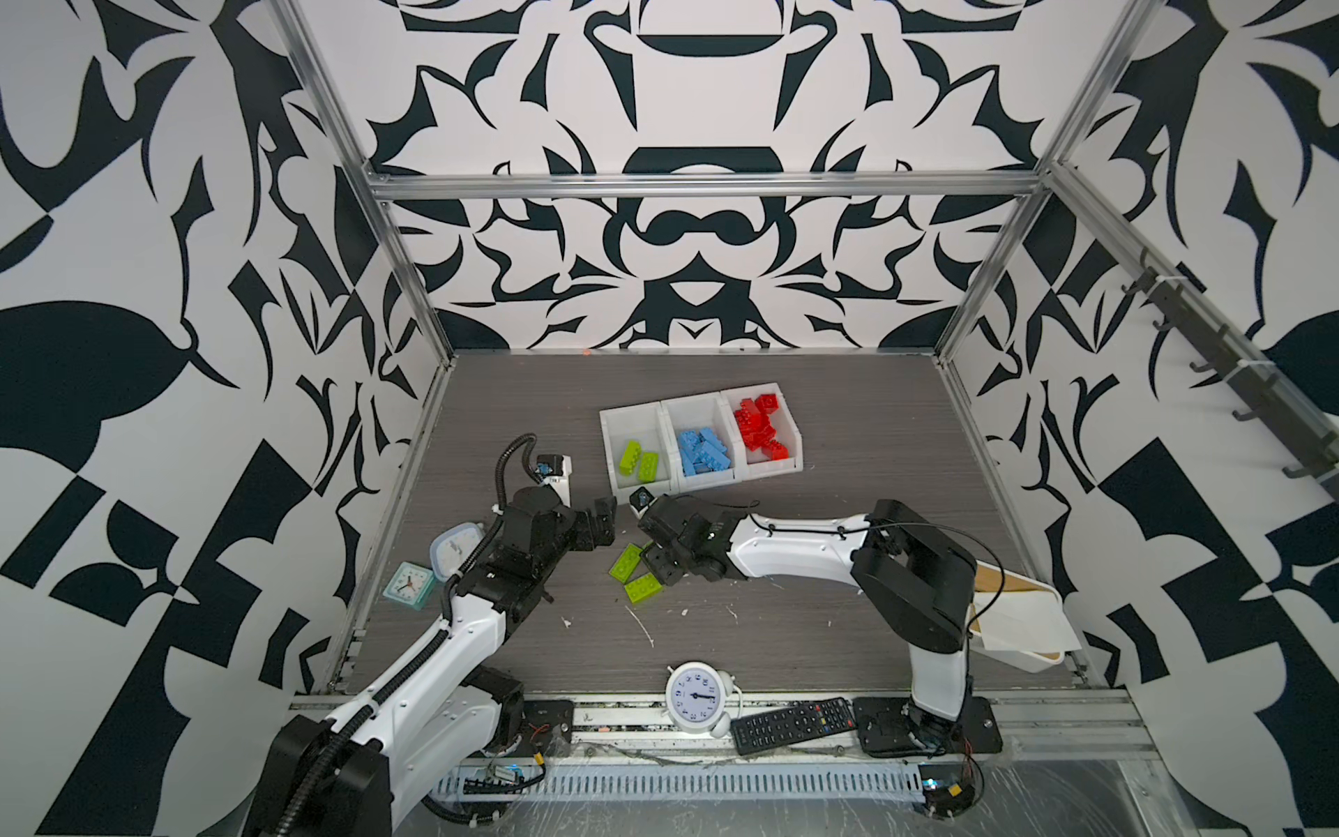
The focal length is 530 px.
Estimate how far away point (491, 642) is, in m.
0.568
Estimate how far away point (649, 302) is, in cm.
118.3
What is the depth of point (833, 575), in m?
0.559
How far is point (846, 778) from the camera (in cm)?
72.1
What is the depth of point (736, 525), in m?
0.662
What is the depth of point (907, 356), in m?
1.279
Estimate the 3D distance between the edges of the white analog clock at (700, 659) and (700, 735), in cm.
9.5
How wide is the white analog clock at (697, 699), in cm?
8.8
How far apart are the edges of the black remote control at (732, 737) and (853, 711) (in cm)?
18.2
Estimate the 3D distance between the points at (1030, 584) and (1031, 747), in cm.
23.3
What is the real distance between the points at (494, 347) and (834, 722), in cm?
103.1
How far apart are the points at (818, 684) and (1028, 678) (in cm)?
31.9
